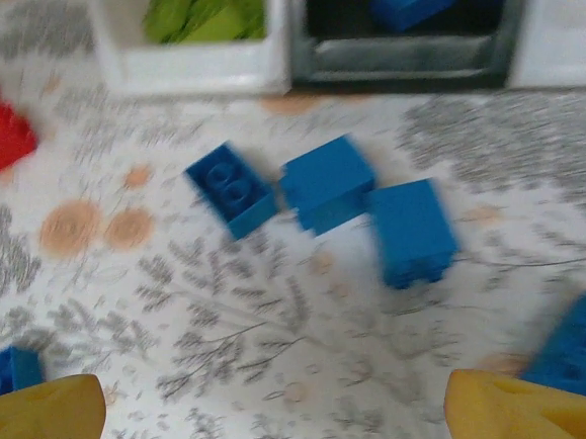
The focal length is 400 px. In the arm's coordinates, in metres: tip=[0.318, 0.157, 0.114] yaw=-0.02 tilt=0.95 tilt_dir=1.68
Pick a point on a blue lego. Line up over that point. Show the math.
Blue lego: at (326, 182)
Spot straight below the gripper: (312, 423)
Error right in the picture ≈ 0.016 m
Error up in the picture ≈ 0.107 m
Picture right, in the arm's axes = (cos(yaw), sin(yaw)) = (cos(-0.02), sin(-0.02)) = (1.000, -0.020)
Picture up, in the arm's axes = (-sin(yaw), cos(yaw)) = (0.020, 1.000)
Move = error right × picture right + error up × picture up = 0.016 × (1.000, -0.020) + 0.107 × (0.020, 1.000) = (0.018, 0.107) m
New position = tip + move = (0.318, 0.157) + (0.018, 0.107) = (0.336, 0.264) m
Distance to move = √(0.018² + 0.107²) = 0.109 m
Lined up already (within 0.02 m)? 0.109 ≥ 0.02, so no
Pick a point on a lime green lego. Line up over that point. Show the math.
Lime green lego: at (173, 20)
Spot straight below the gripper: (312, 423)
Error right in the picture ≈ -0.074 m
Error up in the picture ≈ 0.245 m
Picture right, in the arm's axes = (cos(yaw), sin(yaw)) = (cos(-0.02), sin(-0.02)) = (1.000, -0.020)
Picture up, in the arm's axes = (-sin(yaw), cos(yaw)) = (0.020, 1.000)
Move = error right × picture right + error up × picture up = -0.074 × (1.000, -0.020) + 0.245 × (0.020, 1.000) = (-0.069, 0.246) m
New position = tip + move = (0.318, 0.157) + (-0.069, 0.246) = (0.249, 0.403) m
Distance to move = √((-0.069)² + 0.246²) = 0.255 m
Lined up already (within 0.02 m)? 0.255 ≥ 0.02, so no
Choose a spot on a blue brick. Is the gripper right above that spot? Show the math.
Blue brick: at (241, 197)
Spot straight below the gripper: (312, 423)
Error right in the picture ≈ -0.031 m
Error up in the picture ≈ 0.116 m
Picture right, in the arm's axes = (cos(yaw), sin(yaw)) = (cos(-0.02), sin(-0.02)) = (1.000, -0.020)
Picture up, in the arm's axes = (-sin(yaw), cos(yaw)) = (0.020, 1.000)
Move = error right × picture right + error up × picture up = -0.031 × (1.000, -0.020) + 0.116 × (0.020, 1.000) = (-0.029, 0.117) m
New position = tip + move = (0.318, 0.157) + (-0.029, 0.117) = (0.289, 0.274) m
Distance to move = √((-0.029)² + 0.117²) = 0.121 m
Lined up (within 0.02 m)? 0.121 ≥ 0.02, so no
